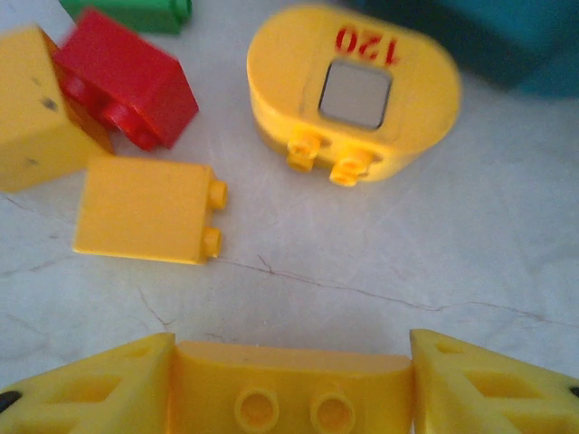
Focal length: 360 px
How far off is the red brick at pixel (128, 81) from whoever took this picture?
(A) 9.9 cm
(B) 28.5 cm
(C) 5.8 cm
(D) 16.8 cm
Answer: A
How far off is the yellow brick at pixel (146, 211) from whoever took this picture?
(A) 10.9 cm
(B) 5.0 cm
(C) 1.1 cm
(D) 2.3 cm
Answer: A
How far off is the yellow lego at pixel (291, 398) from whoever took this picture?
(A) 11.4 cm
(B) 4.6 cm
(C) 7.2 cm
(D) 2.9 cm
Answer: C
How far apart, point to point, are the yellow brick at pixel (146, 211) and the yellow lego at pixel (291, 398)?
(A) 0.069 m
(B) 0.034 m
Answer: A
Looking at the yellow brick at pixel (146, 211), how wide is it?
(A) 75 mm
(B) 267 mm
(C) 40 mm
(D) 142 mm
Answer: C
